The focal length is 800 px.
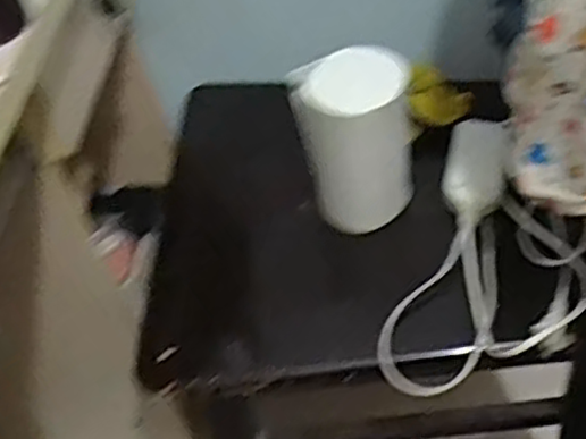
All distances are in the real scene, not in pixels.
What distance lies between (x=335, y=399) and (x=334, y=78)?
1.087 feet

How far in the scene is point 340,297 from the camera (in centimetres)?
97.7

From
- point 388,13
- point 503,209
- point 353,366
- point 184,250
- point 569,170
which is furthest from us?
point 184,250

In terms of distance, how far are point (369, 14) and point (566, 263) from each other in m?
0.37

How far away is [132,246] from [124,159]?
109mm

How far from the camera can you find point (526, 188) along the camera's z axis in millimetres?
620

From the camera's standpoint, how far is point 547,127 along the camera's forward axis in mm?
583

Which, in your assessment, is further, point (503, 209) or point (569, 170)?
point (503, 209)

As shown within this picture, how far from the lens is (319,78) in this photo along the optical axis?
708 mm

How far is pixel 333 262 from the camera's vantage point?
0.97 meters

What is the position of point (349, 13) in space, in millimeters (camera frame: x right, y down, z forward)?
(64, -235, 906)

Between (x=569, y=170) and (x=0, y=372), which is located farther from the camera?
(x=0, y=372)

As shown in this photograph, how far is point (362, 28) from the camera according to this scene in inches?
35.98

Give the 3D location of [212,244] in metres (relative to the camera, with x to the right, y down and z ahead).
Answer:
(-0.098, 0.031, 0.997)

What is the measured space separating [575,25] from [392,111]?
213 mm

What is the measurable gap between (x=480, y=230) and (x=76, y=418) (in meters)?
0.61

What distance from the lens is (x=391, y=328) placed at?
2.290 feet

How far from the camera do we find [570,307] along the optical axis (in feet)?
2.23

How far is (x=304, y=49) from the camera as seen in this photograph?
37.28 inches

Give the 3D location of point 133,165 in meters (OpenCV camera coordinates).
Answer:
(-0.193, -0.066, 0.984)

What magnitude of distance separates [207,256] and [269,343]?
0.436 ft

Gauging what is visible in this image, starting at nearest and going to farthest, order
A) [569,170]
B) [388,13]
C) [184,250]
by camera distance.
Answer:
[569,170] < [388,13] < [184,250]

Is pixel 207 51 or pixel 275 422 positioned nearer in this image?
pixel 275 422
